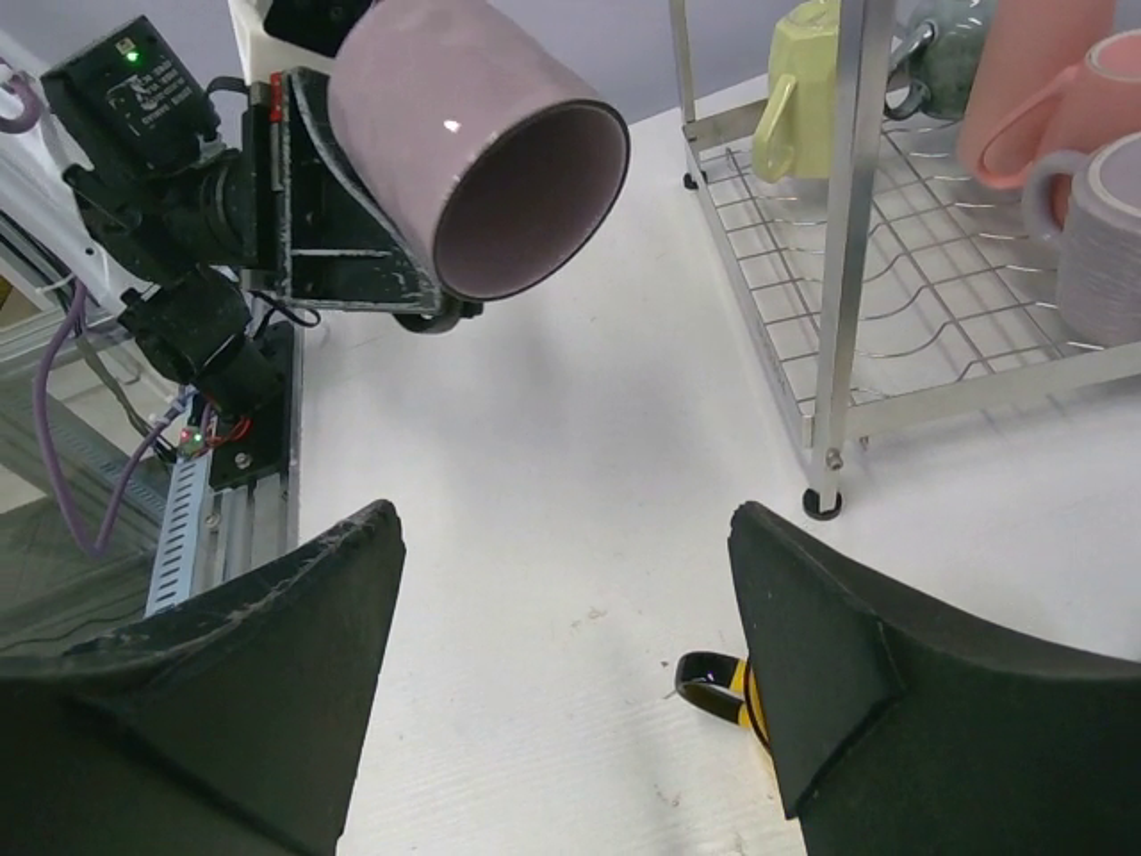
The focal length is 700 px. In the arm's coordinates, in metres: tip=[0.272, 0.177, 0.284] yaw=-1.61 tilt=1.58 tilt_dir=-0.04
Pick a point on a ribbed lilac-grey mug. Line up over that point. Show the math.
Ribbed lilac-grey mug: at (434, 93)
Spot straight below the gripper: (704, 797)
Error right in the picture ≈ -0.038 m
Error up in the picture ≈ 0.154 m
Picture right, in the arm's axes = (cos(yaw), sin(yaw)) = (cos(-1.61), sin(-1.61)) = (-0.039, -0.999)
Picture up, in the arm's axes = (-sin(yaw), cos(yaw)) = (0.999, -0.039)
Move = error right × picture right + error up × picture up = -0.038 × (-0.039, -0.999) + 0.154 × (0.999, -0.039) = (0.155, 0.032) m
Goal = tip + move = (0.272, 0.177) + (0.155, 0.032) = (0.427, 0.209) m
Distance to move = √(0.155² + 0.032²) = 0.158 m
Already lined up (within 0.02 m)? 0.158 ≥ 0.02, so no
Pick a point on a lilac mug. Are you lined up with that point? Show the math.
Lilac mug: at (1099, 239)
Spot straight below the gripper: (704, 797)
Error right in the picture ≈ 0.246 m
Error up in the picture ≈ 0.227 m
Picture right, in the arm's axes = (cos(yaw), sin(yaw)) = (cos(-1.61), sin(-1.61)) = (-0.039, -0.999)
Picture up, in the arm's axes = (-sin(yaw), cos(yaw)) = (0.999, -0.039)
Move = error right × picture right + error up × picture up = 0.246 × (-0.039, -0.999) + 0.227 × (0.999, -0.039) = (0.217, -0.255) m
Goal = tip + move = (0.272, 0.177) + (0.217, -0.255) = (0.489, -0.078) m
Distance to move = √(0.217² + (-0.255)²) = 0.335 m
Lined up (within 0.02 m)? 0.335 ≥ 0.02, so no
